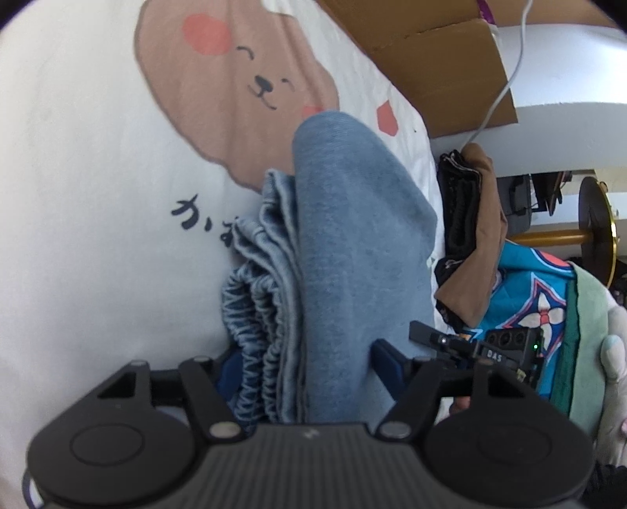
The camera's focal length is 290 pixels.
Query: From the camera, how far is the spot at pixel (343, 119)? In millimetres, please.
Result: 108 mm
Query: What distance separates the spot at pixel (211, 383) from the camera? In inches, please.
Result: 3.1 in
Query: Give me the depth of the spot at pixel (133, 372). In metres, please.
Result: 0.080 m
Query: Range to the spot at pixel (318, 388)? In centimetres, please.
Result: 10.1 cm
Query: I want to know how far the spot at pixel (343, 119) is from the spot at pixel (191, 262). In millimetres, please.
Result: 92 mm
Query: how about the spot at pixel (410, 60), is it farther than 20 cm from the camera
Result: yep
